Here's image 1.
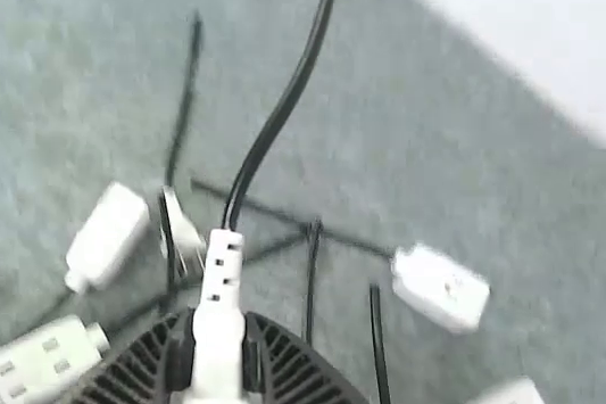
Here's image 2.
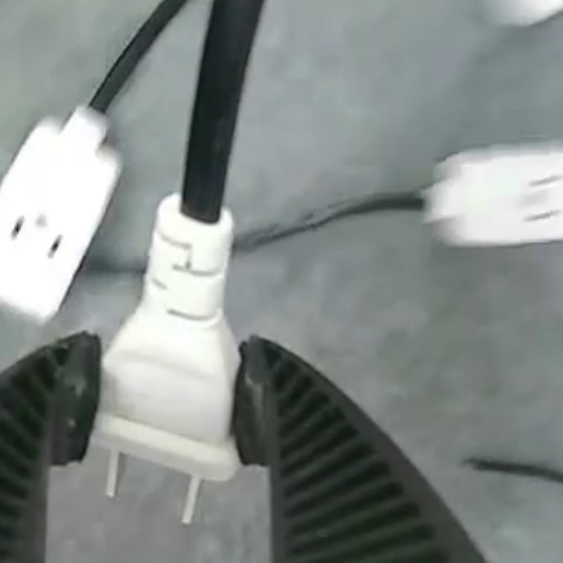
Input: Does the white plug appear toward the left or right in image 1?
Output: right
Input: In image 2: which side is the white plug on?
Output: left
